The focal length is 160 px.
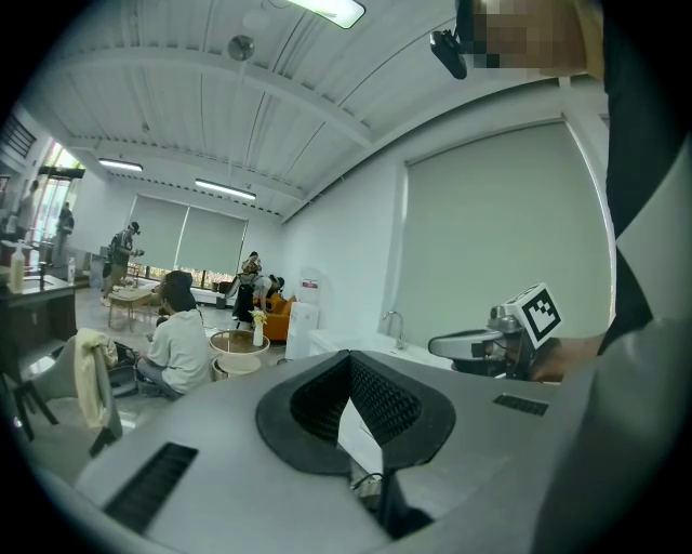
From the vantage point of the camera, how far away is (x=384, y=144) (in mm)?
1545

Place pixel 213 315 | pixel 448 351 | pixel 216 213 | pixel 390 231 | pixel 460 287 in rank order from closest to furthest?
pixel 448 351 < pixel 460 287 < pixel 390 231 < pixel 213 315 < pixel 216 213

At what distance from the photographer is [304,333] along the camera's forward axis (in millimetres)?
2007

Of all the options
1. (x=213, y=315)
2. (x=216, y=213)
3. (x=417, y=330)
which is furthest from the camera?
(x=216, y=213)

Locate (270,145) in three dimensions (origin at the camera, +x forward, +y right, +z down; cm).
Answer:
(191.8, -112.3, -187.5)

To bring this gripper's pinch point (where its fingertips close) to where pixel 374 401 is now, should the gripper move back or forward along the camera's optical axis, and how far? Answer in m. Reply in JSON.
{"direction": "back", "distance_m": 0.032}

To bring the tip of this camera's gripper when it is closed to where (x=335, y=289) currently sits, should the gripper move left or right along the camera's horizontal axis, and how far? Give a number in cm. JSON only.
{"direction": "left", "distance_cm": 14.8}

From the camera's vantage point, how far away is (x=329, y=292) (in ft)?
6.838

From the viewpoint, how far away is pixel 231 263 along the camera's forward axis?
4.116 meters

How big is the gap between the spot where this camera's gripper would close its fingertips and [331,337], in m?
1.161

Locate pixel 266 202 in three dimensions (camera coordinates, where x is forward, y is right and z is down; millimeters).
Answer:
(3953, -2173, -1884)

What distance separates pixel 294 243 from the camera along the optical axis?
12.057 feet

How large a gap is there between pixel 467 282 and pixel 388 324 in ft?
2.495

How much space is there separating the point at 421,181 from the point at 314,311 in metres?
1.986

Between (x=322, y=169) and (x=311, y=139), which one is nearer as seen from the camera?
(x=311, y=139)

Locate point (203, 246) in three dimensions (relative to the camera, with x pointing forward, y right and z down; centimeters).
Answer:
(360.7, -392.8, -72.6)

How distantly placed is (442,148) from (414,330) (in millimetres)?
1771

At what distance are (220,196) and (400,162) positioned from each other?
4.648 m

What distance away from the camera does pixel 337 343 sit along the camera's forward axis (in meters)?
1.115

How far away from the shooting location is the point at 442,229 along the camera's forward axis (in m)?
1.229

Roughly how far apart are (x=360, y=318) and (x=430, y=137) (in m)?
1.957

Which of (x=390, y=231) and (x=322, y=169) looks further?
(x=322, y=169)

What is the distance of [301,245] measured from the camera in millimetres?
3301

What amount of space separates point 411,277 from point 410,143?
1.425m

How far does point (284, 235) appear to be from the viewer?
462.6 centimetres

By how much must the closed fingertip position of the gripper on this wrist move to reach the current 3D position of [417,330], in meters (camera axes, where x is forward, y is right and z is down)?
(1.135, 0.576, 0.426)
